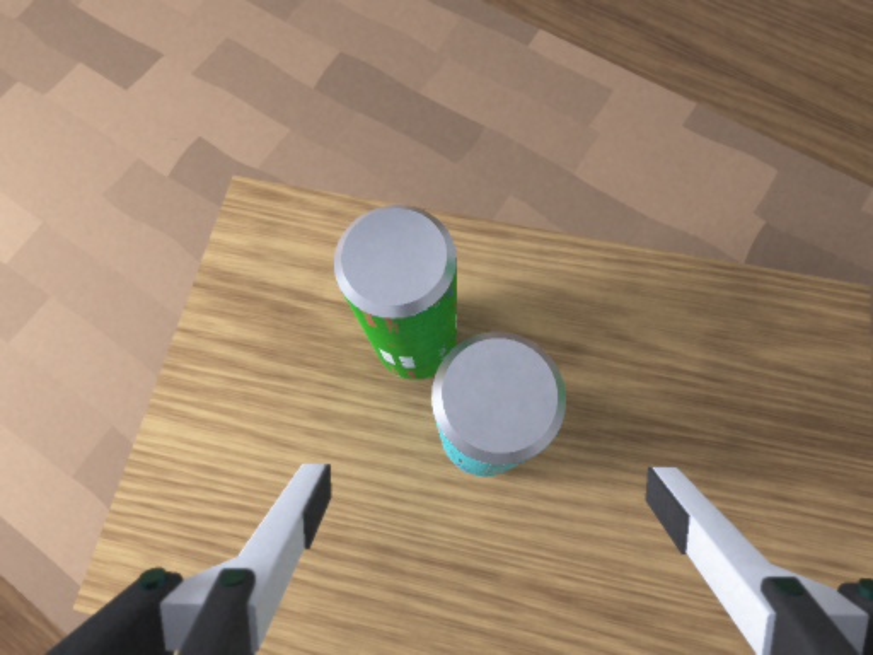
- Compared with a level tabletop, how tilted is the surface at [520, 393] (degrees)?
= 0
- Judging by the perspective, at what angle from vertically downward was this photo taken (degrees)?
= 17
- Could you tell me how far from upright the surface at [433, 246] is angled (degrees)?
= 90
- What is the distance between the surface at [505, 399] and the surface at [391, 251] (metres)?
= 0.08
